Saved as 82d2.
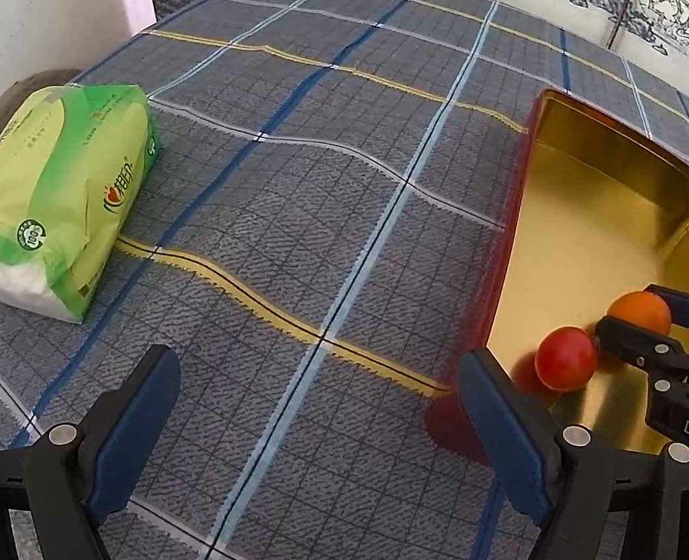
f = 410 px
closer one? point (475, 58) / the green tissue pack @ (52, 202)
the green tissue pack @ (52, 202)
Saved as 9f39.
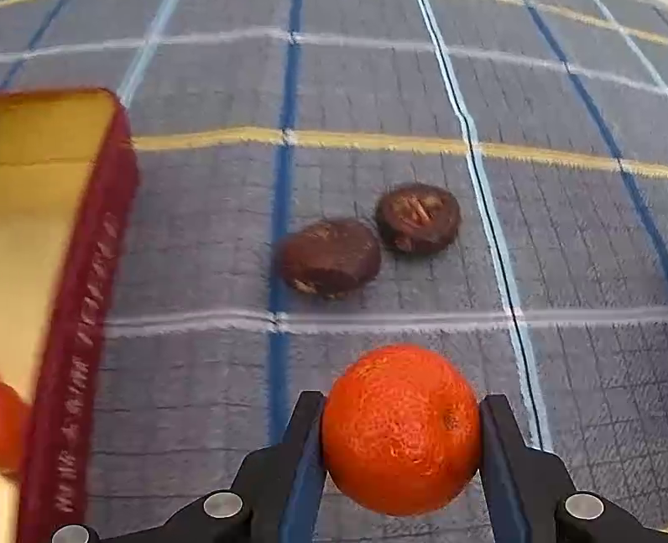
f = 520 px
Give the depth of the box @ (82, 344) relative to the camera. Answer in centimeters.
approximately 17.3 cm
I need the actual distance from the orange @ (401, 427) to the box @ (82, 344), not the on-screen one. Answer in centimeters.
approximately 13.1 cm
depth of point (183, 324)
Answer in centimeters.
approximately 20.4 cm
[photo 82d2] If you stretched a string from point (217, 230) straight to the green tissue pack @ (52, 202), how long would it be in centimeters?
approximately 8.5 cm
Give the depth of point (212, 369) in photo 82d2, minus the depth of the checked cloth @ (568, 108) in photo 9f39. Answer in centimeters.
-14.5 cm
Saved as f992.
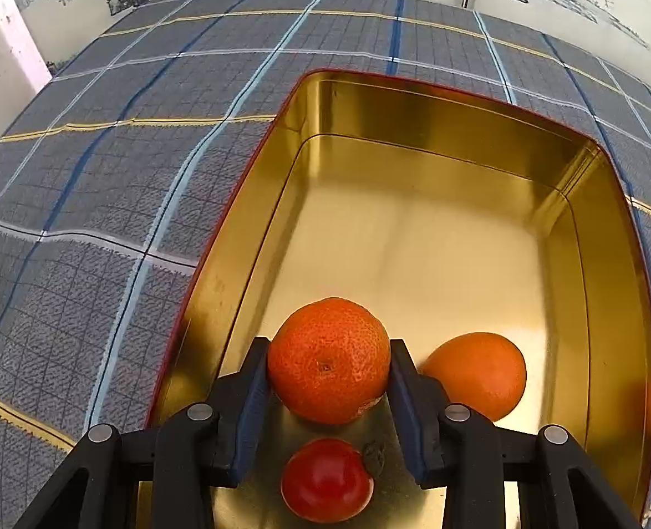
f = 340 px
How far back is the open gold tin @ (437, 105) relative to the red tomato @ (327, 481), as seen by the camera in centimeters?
approximately 6.8 cm
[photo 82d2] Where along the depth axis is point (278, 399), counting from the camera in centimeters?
approximately 17.1 cm
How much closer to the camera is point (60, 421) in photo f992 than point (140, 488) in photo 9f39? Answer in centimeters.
4.8 cm
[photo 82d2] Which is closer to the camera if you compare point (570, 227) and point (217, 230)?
point (217, 230)
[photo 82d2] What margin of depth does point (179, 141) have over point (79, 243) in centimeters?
approximately 8.5 cm
